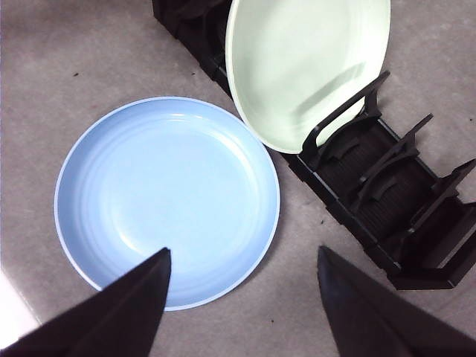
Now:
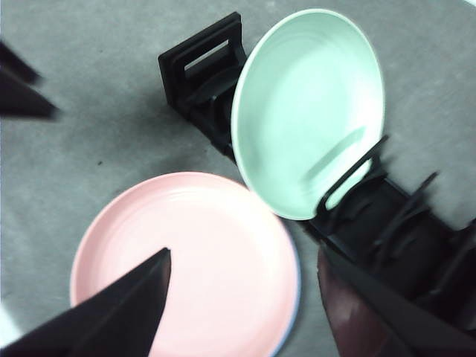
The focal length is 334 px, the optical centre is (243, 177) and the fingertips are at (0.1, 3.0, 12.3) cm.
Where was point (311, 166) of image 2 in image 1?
[304, 99]
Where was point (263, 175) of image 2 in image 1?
[255, 104]
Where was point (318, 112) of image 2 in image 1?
[318, 41]
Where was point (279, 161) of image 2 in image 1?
[272, 89]
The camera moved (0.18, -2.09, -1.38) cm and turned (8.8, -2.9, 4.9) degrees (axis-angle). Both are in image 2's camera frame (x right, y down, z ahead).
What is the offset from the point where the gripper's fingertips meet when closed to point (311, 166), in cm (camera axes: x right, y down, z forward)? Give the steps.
In image 1: (304, 99)
Lens distortion: small
With the camera's turn undone = (304, 99) rotated by (-8.8, 2.9, -4.9) degrees = (315, 146)
Shift in y = 146 − 166 = -20 px
Pixels from centre = 146 − 177 = -31 px
Depth = (focal length × move down − pixels from centre × move ahead) ÷ shift = (334 × (-2.09) − (-31) × (-1.38)) ÷ (-20) = (-698.06 − 42.78) ÷ (-20) = -740.84 ÷ (-20) = 37.0 cm
Right of the camera = (x − centre x) × depth ÷ focal length = (311 − 243) × 37.0 ÷ 334 = 7.5 cm
Down from the camera = (y − centre y) × depth ÷ focal length = (166 − 177) × 37.0 ÷ 334 = -1.2 cm
From the fingertips = (right, down, depth) − fingertips = (7.5, -1.2, 37.0) − (0.1, 3.0, 12.3) = (7.4, -4.2, 24.7) cm
Would the fingertips close on that exact spot? no
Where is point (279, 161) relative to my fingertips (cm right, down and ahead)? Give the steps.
In image 1: (272, 89)
Lens distortion: small
With the camera's turn undone = (272, 89) rotated by (-8.8, 2.9, -4.9) degrees = (283, 139)
Shift in y = 139 − 161 = -22 px
Pixels from centre = 139 − 177 = -38 px
Depth = (focal length × move down − pixels from centre × move ahead) ÷ shift = (334 × (-2.09) − (-38) × (-1.38)) ÷ (-22) = (-698.06 − 52.44) ÷ (-22) = -750.5 ÷ (-22) = 34.1 cm
Right of the camera = (x − centre x) × depth ÷ focal length = (279 − 243) × 34.1 ÷ 334 = 3.7 cm
Down from the camera = (y − centre y) × depth ÷ focal length = (161 − 177) × 34.1 ÷ 334 = -1.6 cm
From the fingertips = (right, down, depth) − fingertips = (3.7, -1.6, 34.1) − (0.1, 3.0, 12.3) = (3.6, -4.6, 21.8) cm
Would the fingertips close on that exact spot? no
